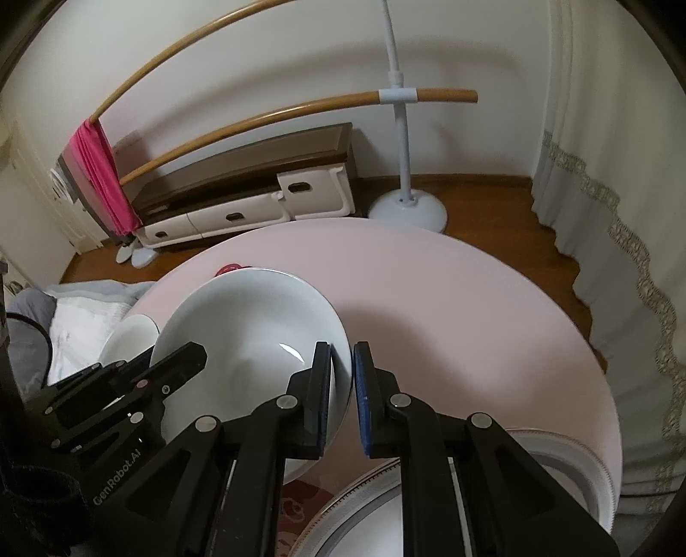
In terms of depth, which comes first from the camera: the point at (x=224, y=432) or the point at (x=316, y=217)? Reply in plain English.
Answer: The point at (x=224, y=432).
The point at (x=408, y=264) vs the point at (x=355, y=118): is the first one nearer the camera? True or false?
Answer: True.
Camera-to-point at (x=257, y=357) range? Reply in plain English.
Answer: 16.3 cm from the camera.
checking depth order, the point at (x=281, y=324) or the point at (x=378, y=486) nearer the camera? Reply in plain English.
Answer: The point at (x=378, y=486) is nearer the lens.
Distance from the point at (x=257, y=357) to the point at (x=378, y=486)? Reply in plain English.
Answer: Around 10.8 cm.
